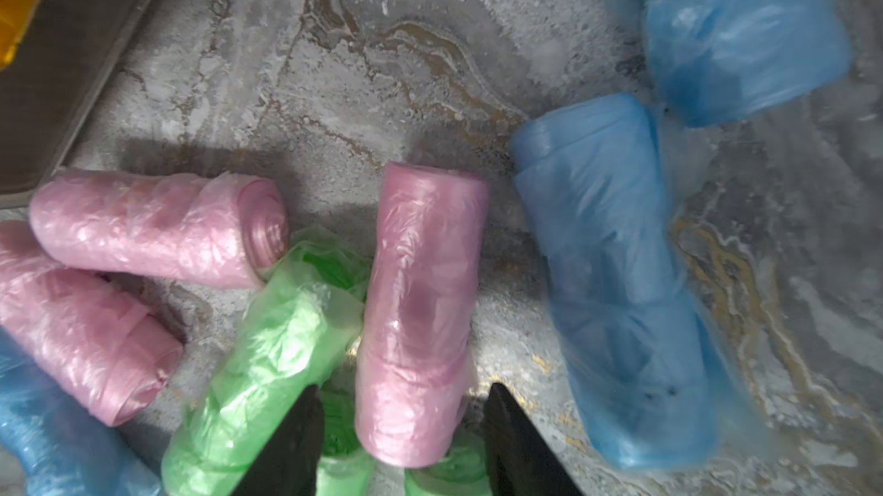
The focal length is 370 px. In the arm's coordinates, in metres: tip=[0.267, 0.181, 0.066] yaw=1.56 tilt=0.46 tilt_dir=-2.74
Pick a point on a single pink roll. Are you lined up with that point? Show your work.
Single pink roll: pixel (422, 273)
Going straight down, the gripper lands at: (427, 352)
Offset right in the image: about -0.002 m
Offset up in the image: about 0.025 m
Image right, in the arm's axes = (cos(yaw), sin(yaw)) = (cos(1.56), sin(1.56)) = (0.011, 1.000)
Image up, in the arm's axes = (-sin(yaw), cos(yaw)) = (-1.000, 0.011)
Move = offset right * image right + offset up * image up = -0.002 * (0.011, 1.000) + 0.025 * (-1.000, 0.011) = (-0.025, -0.002) m
New position = tip + move = (0.267, 0.181) + (-0.025, -0.002) = (0.242, 0.179) m
Distance to move = sqrt((-0.025)^2 + (-0.002)^2) = 0.025 m
Lined up (within 0.02 m)? 0.025 >= 0.02, so no
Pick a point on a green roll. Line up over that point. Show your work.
Green roll: pixel (261, 376)
Going straight down, the gripper lands at: (427, 352)
Offset right in the image: about -0.061 m
Offset up in the image: about -0.013 m
Image right, in the arm's axes = (cos(yaw), sin(yaw)) = (cos(1.56), sin(1.56)) = (0.011, 1.000)
Image up, in the arm's axes = (-sin(yaw), cos(yaw)) = (-1.000, 0.011)
Move = offset right * image right + offset up * image up = -0.061 * (0.011, 1.000) + (-0.013) * (-1.000, 0.011) = (0.012, -0.061) m
New position = tip + move = (0.267, 0.181) + (0.012, -0.061) = (0.279, 0.120) m
Distance to move = sqrt(0.012^2 + (-0.061)^2) = 0.062 m
Already lined up (within 0.02 m)? 0.062 >= 0.02, so no
